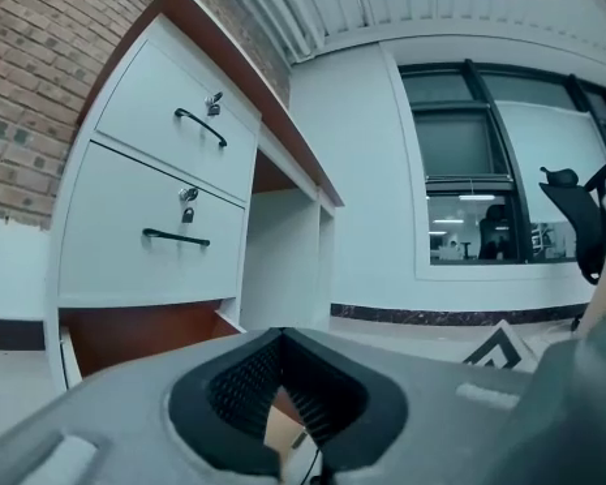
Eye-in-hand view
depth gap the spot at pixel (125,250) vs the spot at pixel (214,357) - 11.7 centimeters
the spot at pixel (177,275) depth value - 25.8 centimeters
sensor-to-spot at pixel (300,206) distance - 92.4 centimeters
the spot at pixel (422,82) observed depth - 168.9 centimeters
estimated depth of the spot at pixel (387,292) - 126.9 centimeters
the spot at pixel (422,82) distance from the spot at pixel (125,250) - 284.6 centimeters
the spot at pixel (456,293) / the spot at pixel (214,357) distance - 150.1 centimeters
